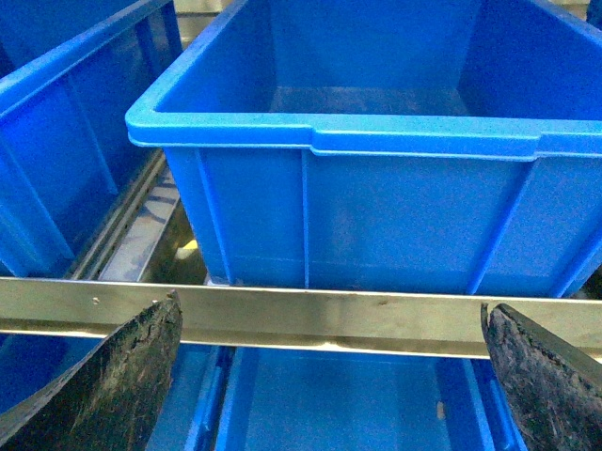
Where is the steel rail at [328, 315] vertically relative to where my hand is pointing, in the wrist camera image (millimeters)? Just the number. Positive means up. Answer: -135
How far back from the lens is the steel rail at [328, 315] (millimeters)? Just the number. Answer: 293
What distance is the large blue crate at [358, 142] from the camera at (millimeters)? Just the number. Answer: 201
How big a vertical shift, in the tool frame, aims the gripper at the large blue crate at [358, 142] (millimeters)? Just the number. Use signs: + is up. Answer: 9
lateral delta fingertips to the large blue crate at [358, 142]
(in millimeters) Just the number. Count right as positive. Answer: 23
